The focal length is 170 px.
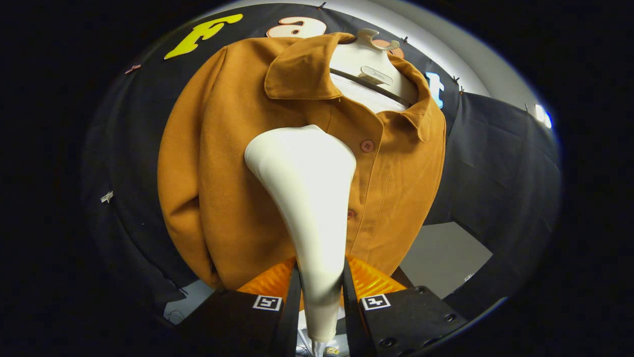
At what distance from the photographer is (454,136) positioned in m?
0.80

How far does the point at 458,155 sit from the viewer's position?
80.4 cm

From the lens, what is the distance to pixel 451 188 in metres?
0.85

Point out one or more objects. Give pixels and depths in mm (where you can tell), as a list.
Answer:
- jacket (223, 189)
- bare panel (442, 255): 294 mm
- garment steamer (308, 199)
- mannequin (367, 63)

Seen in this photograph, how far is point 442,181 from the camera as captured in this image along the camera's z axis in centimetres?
89.7

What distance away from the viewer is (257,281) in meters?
0.09

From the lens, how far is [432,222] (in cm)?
94.8

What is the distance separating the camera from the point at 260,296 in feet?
0.21
